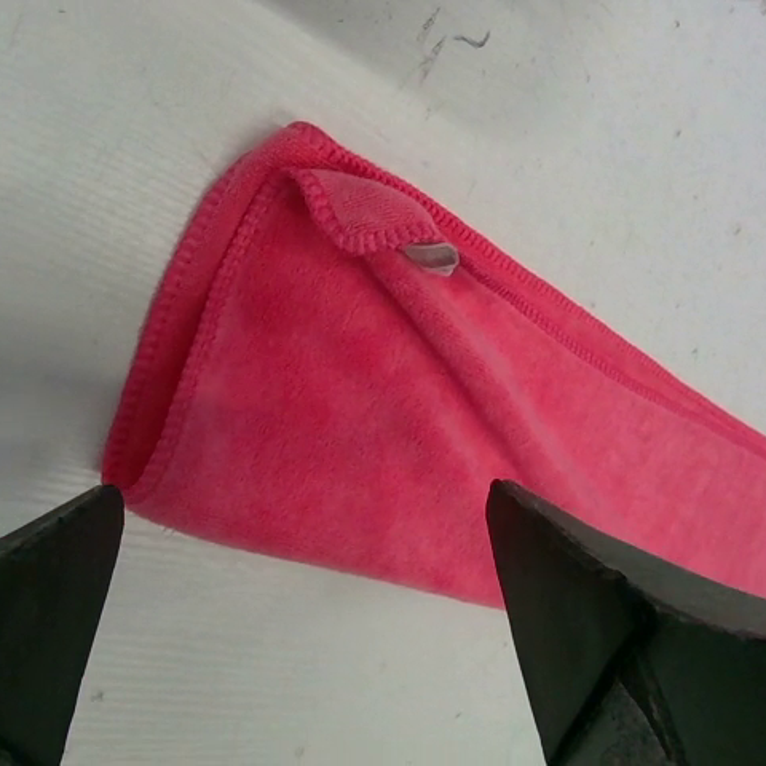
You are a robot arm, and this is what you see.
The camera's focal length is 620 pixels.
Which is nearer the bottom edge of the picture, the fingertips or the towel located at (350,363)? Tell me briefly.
The fingertips are closer to the bottom edge than the towel located at (350,363).
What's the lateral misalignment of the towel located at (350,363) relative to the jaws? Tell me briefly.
For the towel: 12 millimeters to the right.
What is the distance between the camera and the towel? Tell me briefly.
219 millimeters, roughly.
